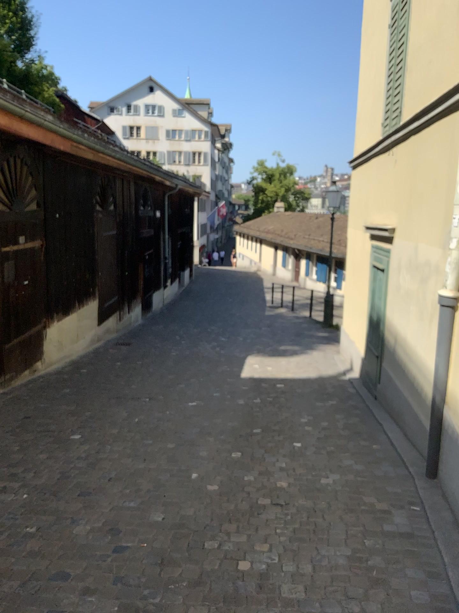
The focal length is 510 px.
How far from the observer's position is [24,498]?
354cm

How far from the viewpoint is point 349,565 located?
269 centimetres

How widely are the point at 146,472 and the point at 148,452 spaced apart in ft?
1.47

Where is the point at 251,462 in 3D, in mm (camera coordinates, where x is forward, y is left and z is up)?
(4262, -170, -1301)

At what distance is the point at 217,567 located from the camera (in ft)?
8.81

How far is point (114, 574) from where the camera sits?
102 inches

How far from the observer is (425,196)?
4.47 m

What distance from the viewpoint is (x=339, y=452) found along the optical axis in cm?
447

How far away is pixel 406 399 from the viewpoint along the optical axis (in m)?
4.64

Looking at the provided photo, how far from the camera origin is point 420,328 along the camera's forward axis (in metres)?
4.32

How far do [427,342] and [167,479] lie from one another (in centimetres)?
230

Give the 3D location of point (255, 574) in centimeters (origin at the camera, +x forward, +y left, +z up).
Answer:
(262, -13, -137)

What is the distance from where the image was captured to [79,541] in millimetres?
2930

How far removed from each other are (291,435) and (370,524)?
71.9 inches

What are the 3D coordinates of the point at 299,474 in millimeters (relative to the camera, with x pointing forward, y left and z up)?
(3984, -529, -1308)
